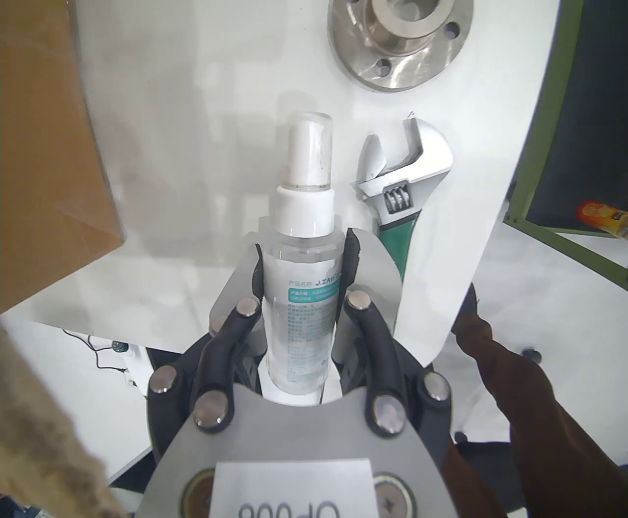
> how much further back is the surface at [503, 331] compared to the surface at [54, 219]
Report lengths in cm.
70.6 cm
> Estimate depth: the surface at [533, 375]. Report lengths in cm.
50.4 cm
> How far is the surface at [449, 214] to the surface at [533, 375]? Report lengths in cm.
67.3 cm
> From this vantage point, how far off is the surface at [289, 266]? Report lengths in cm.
9.8 cm
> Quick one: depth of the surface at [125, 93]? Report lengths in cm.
12.0 cm
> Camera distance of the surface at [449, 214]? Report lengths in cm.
12.2 cm
